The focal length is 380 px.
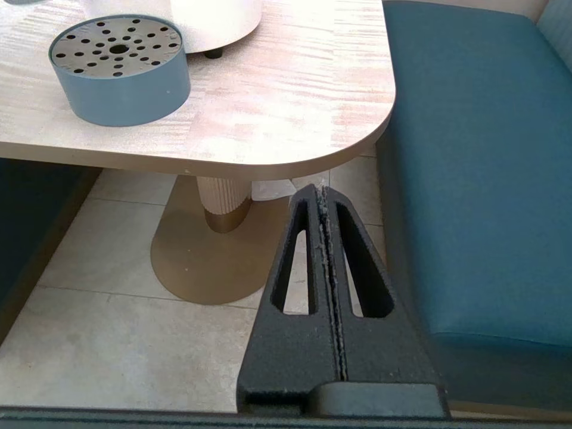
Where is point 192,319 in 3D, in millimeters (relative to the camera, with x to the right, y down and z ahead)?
(-249, 281, 1017)

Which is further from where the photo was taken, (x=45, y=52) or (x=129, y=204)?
(x=129, y=204)

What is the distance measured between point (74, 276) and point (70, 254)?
0.082 meters

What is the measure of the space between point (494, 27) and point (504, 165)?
2.144 feet

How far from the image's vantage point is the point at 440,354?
0.629m

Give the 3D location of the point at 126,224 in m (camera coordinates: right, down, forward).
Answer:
(-0.501, 0.033, 1.195)

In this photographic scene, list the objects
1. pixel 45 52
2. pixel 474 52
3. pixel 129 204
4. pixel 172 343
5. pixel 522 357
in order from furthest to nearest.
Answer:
pixel 129 204 > pixel 474 52 > pixel 172 343 > pixel 522 357 > pixel 45 52

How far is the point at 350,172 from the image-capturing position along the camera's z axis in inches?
55.84

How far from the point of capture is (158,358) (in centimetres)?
95.2

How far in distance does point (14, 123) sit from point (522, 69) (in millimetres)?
1159

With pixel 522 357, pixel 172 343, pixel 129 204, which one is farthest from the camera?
pixel 129 204

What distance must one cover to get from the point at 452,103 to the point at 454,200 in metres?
0.322

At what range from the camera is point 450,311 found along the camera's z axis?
0.585 meters

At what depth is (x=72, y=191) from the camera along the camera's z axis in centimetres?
115.0

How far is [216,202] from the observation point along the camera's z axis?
43.57 inches

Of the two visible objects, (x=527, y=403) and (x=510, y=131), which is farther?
(x=510, y=131)

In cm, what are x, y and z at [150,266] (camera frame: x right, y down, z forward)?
(-39.5, 15.0, 110.8)

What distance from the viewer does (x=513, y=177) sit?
0.759 meters

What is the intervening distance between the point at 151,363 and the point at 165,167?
30.15 inches

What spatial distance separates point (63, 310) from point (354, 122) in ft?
3.238

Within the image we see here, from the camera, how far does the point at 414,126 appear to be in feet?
2.816

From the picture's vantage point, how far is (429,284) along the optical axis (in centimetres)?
63.1

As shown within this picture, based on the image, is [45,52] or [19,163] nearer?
[45,52]
